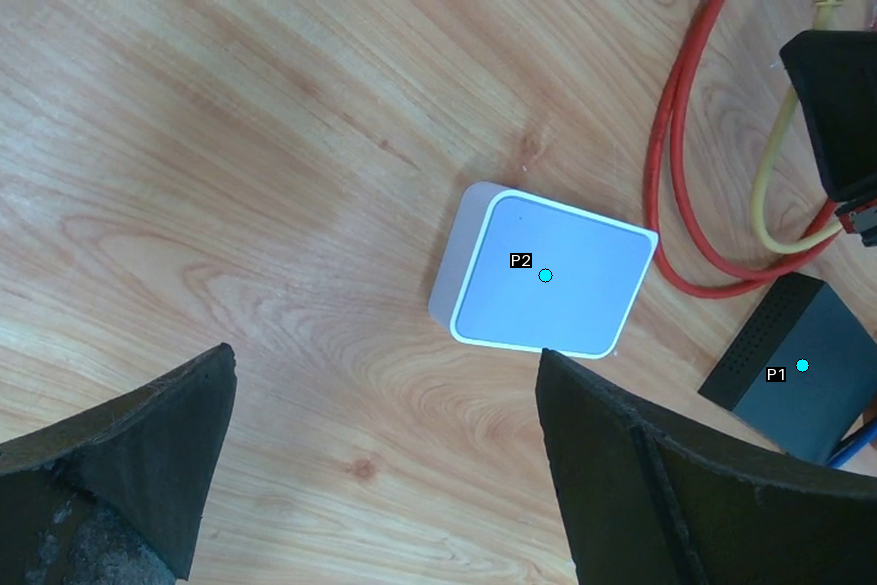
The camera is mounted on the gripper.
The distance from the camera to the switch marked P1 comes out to 345 mm.
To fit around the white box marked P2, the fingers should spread 69 mm.
